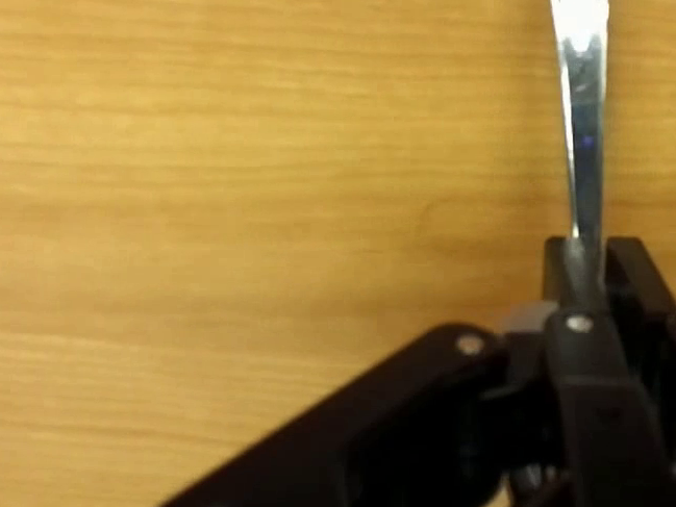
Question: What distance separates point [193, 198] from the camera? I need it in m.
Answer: 0.198 m

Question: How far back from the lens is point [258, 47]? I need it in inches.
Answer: 7.4 in

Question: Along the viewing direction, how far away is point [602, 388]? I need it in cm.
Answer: 9.8 cm

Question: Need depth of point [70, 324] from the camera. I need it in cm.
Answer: 21.1 cm

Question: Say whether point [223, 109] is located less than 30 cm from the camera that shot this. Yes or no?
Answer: yes

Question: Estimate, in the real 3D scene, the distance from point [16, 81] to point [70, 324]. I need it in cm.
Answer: 6.2 cm

